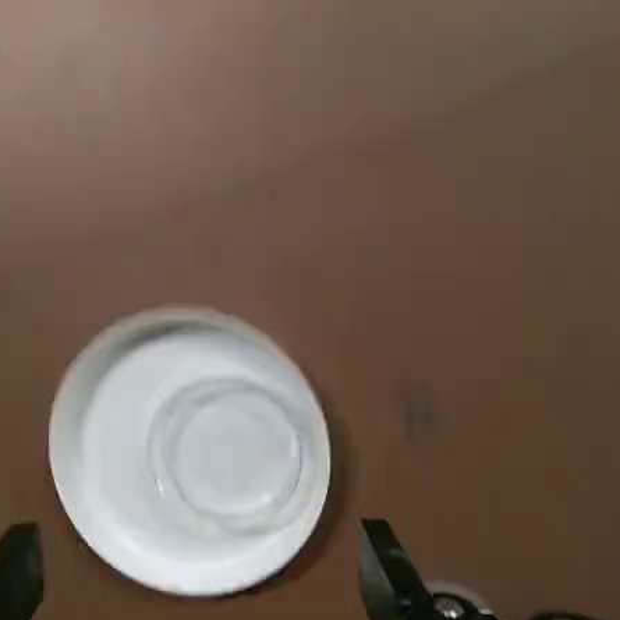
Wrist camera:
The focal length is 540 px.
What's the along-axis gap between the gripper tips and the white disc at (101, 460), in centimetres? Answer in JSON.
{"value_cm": 21.5}
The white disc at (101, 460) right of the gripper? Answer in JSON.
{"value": false}
